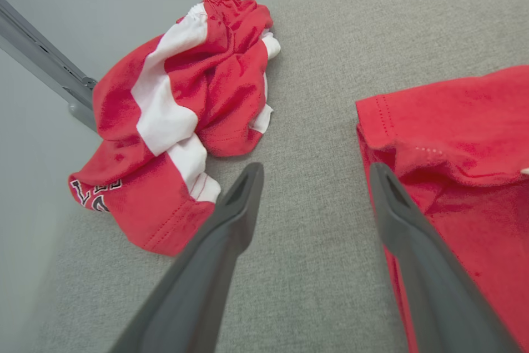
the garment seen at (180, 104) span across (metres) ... 0.109
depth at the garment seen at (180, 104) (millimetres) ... 192
